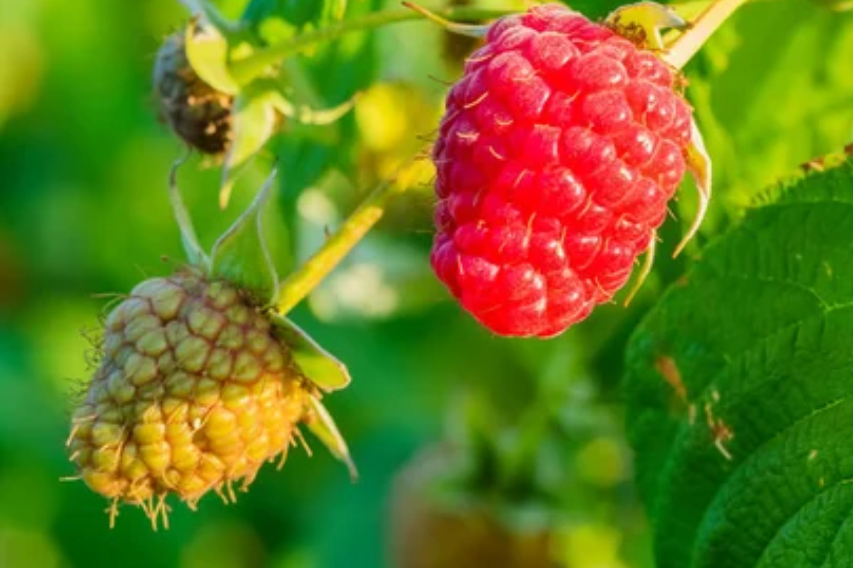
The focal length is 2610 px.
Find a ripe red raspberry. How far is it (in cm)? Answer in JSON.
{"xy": [554, 169], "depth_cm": 17.5}
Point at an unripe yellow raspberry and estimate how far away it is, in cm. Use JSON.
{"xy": [186, 395], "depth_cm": 18.7}
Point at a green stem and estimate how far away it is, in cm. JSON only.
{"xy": [847, 3], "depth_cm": 19.4}
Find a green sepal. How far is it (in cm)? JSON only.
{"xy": [699, 182], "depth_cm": 18.2}
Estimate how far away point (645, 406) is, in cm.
19.6
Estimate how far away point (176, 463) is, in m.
0.186
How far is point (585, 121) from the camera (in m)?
0.176
